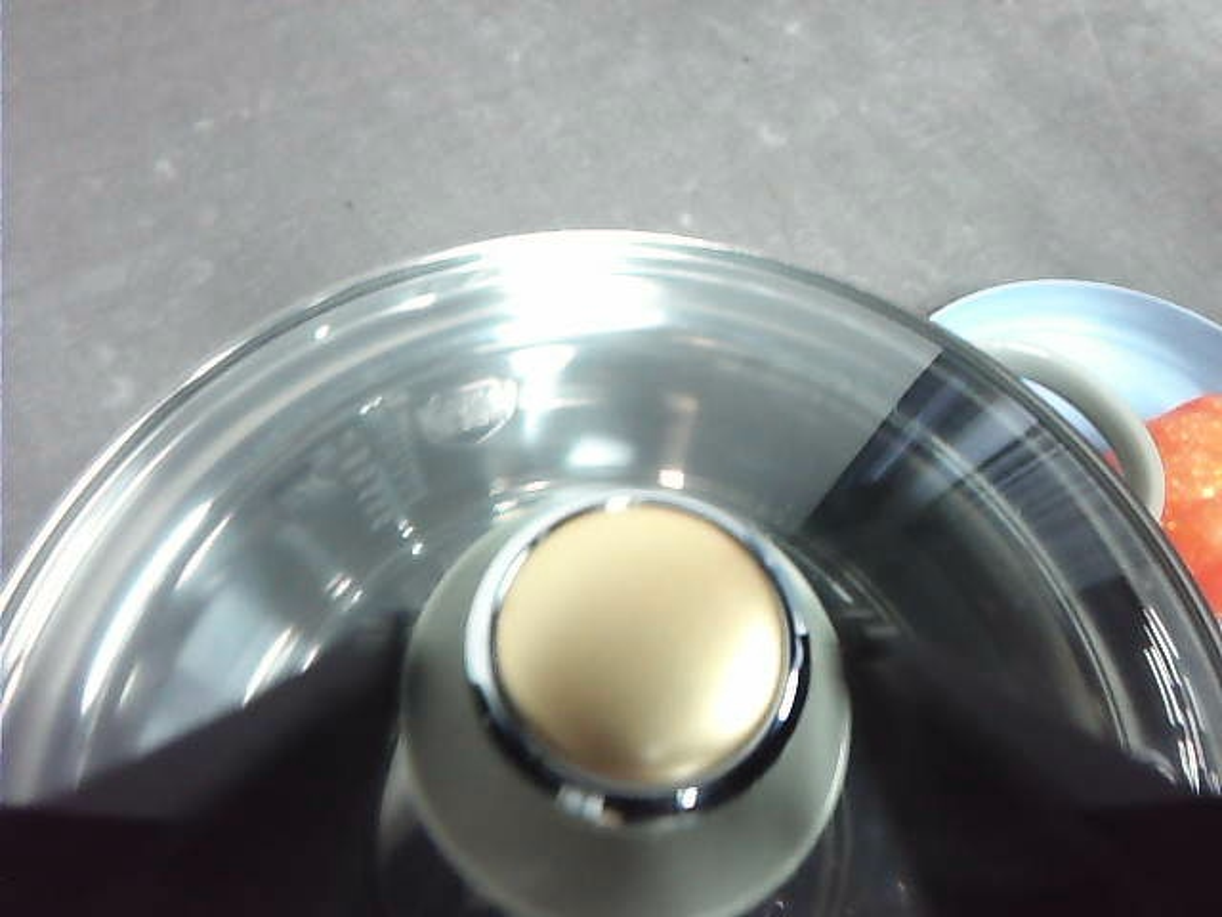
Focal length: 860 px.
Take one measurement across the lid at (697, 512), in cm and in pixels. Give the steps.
Real size ≈ 22.8 cm
Edges: (53, 520), (1135, 508)
Size in the image = √((1135 − 53)² + (520 − 508)²) = 1082 px
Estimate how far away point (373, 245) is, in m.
0.398
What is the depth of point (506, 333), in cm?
22.0
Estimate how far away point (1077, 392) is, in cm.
23.9
